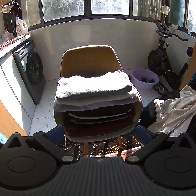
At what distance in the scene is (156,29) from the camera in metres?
1.480

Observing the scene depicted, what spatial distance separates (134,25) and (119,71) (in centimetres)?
124.8

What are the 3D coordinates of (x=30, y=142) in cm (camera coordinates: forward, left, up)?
(7.9, 5.8, -3.7)

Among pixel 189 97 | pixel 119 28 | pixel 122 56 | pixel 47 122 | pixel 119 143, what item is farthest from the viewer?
pixel 122 56

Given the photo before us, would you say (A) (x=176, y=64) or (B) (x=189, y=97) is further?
(A) (x=176, y=64)

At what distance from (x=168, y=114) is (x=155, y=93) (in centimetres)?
106.7

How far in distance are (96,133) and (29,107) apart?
39.48 inches

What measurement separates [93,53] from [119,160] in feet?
2.595

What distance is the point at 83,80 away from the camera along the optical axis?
0.650 metres

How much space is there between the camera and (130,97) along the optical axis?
0.596m

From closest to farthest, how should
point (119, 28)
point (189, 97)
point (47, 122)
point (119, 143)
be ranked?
point (189, 97) → point (119, 143) → point (47, 122) → point (119, 28)

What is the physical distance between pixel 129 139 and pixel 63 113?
706 millimetres

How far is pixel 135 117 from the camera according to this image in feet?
2.110

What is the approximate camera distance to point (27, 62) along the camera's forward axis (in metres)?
1.152

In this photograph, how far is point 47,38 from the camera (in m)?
1.362

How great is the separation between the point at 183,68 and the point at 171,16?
3.982 ft

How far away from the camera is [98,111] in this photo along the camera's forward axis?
0.620 m

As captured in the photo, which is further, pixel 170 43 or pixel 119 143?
pixel 170 43

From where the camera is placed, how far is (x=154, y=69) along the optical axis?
5.315ft

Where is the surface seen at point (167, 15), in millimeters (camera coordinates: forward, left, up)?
(1330, -1226, 1496)

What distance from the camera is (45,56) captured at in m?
1.524

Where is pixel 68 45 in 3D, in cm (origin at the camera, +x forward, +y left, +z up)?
(151.0, 44.2, 78.0)

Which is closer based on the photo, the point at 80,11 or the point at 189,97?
the point at 189,97
